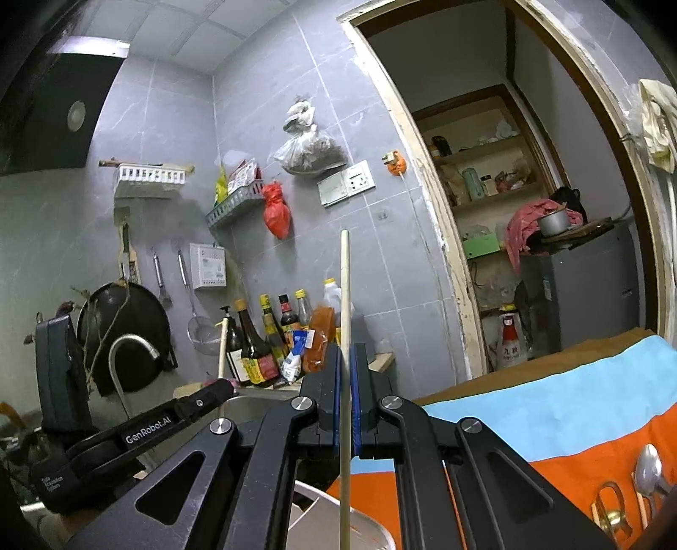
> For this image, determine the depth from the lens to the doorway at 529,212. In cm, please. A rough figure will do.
Around 125 centimeters
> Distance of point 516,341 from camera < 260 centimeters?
Yes
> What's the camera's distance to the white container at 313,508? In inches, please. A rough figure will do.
Around 4 inches
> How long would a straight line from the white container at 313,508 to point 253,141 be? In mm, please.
Around 1084 millimeters
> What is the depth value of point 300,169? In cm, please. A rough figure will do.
Around 69 centimeters
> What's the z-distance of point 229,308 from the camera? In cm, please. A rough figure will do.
Around 79 centimeters
